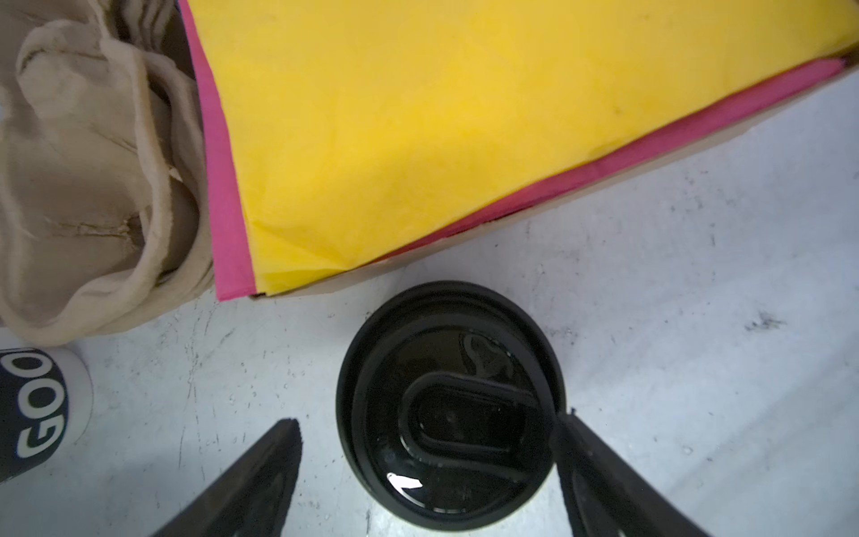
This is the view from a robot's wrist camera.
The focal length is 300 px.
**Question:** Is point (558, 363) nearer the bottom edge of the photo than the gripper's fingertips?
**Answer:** No.

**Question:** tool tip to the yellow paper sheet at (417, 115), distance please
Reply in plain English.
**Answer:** From the fingertips, the distance to the yellow paper sheet at (417, 115) comes to 0.097 m.

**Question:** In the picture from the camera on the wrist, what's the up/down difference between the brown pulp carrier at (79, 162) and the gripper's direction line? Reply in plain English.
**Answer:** The gripper's vertical error to the brown pulp carrier at (79, 162), expressed in its own frame, is 0.063 m up.

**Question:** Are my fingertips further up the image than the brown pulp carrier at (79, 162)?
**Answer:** No.

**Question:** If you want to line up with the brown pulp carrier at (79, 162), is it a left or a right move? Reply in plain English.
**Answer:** For alignment with the brown pulp carrier at (79, 162), the direction of travel is left.

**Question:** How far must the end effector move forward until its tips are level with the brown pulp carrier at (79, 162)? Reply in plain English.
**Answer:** The brown pulp carrier at (79, 162) lies ahead of the gripper tips, along the gripper axis, by 0.087 m.

